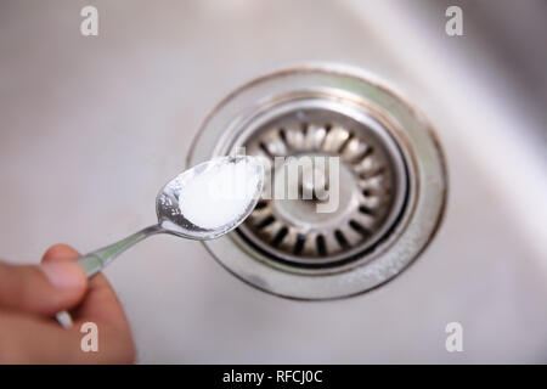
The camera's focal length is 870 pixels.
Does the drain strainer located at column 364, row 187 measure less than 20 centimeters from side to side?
yep
